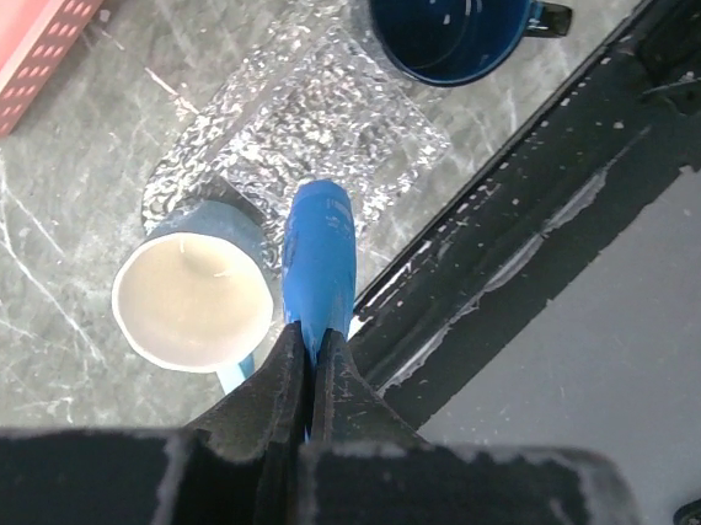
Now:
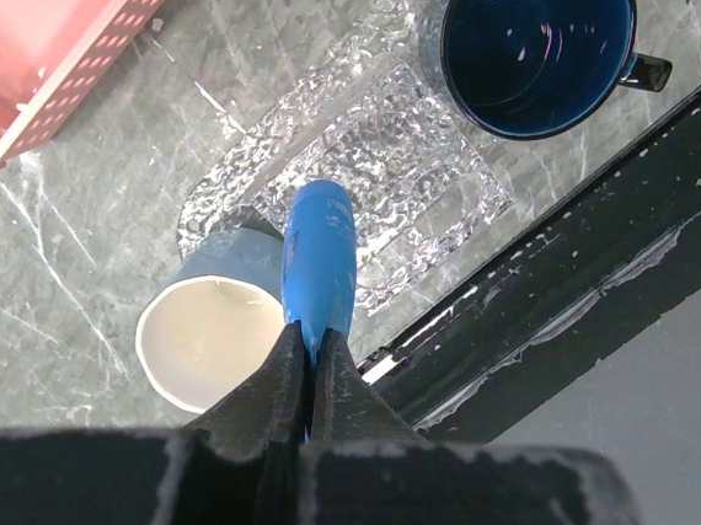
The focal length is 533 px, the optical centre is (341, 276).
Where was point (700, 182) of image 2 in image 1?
[618, 125]
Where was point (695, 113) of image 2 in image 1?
[605, 62]
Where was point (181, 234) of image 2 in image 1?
[145, 216]
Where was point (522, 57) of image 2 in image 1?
[447, 21]
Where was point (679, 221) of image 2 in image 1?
[604, 163]
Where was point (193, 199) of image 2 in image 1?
[154, 181]
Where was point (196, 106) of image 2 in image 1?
[148, 91]
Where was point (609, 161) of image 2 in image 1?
[536, 113]
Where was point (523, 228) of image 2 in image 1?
[466, 181]
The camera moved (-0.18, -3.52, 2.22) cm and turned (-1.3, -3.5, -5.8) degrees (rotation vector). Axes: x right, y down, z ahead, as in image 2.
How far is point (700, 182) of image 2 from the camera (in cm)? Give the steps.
Match in image 1: (618, 125)
Lens distortion: small
Without the rotation = (618, 125) rotated by (1.3, 3.5, 5.8) degrees = (678, 138)
Parallax in y = 138 - 182 = -44 px
Pixels from centre = 138 - 276 = -138 px
Depth = (focal length * move down - pixels from centre * move ahead) / parallax = (533 * (-3.52) - (-138) * 2.22) / (-44) = (-1876.16 - (-306.36)) / (-44) = -1569.8 / (-44) = 35.7 cm
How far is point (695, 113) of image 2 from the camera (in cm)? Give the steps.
Match in image 1: (605, 62)
Lens distortion: small
Without the rotation = (605, 62) rotated by (1.3, 3.5, 5.8) degrees = (672, 71)
Parallax in y = 71 - 113 = -42 px
Pixels from centre = 71 - 276 = -205 px
Depth = (focal length * move down - pixels from centre * move ahead) / parallax = (533 * (-3.52) - (-205) * 2.22) / (-42) = (-1876.16 - (-455.1)) / (-42) = -1421.06 / (-42) = 33.8 cm
